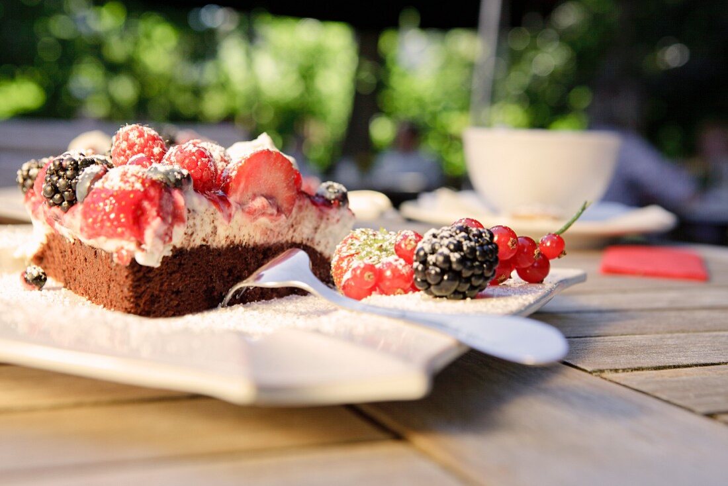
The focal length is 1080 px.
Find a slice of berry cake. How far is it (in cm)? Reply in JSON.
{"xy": [175, 220], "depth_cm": 39.3}
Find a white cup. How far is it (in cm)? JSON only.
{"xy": [540, 167], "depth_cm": 63.9}
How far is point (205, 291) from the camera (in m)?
0.415
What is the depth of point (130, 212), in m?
0.381
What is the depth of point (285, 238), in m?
0.449
